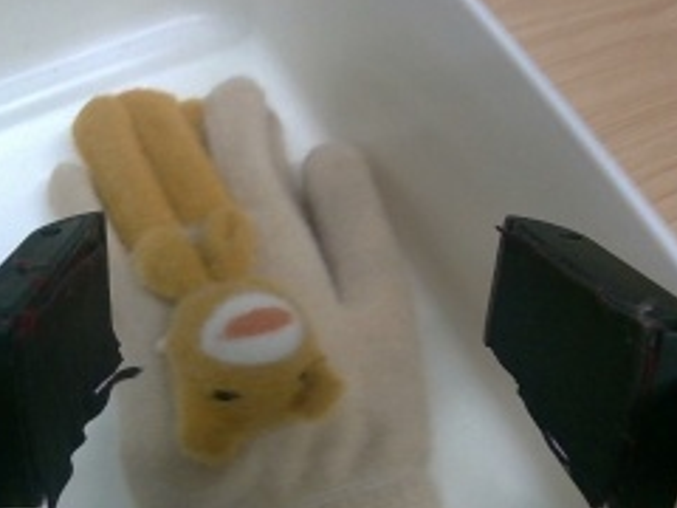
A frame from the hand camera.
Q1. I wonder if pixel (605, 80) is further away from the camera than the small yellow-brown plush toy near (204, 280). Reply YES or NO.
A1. YES

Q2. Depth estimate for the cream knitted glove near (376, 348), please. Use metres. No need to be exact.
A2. 0.18 metres

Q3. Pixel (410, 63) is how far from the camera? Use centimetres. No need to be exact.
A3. 18 centimetres

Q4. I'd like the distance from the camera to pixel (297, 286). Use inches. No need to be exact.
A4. 7 inches

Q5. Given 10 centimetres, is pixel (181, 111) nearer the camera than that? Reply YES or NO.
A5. NO

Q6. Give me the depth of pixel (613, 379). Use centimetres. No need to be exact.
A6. 8 centimetres

